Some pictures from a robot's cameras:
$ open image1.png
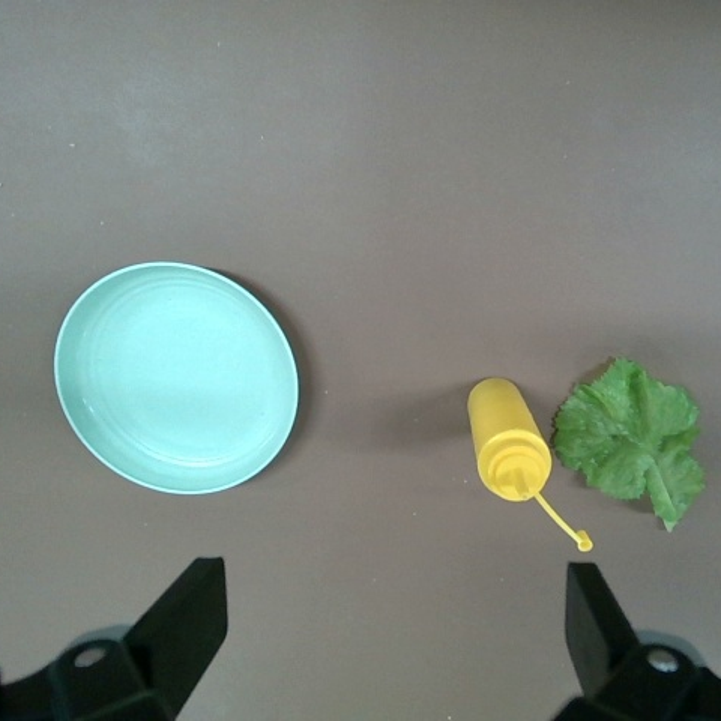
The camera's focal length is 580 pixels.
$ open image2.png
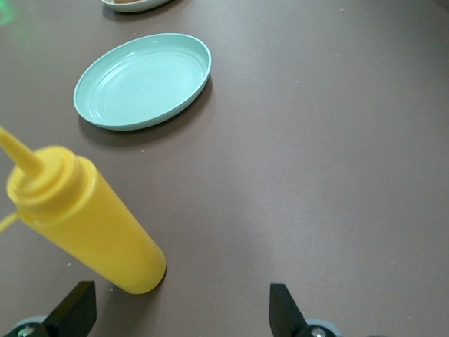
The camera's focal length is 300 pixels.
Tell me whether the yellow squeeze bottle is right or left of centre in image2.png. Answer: left
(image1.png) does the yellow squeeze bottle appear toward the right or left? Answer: right
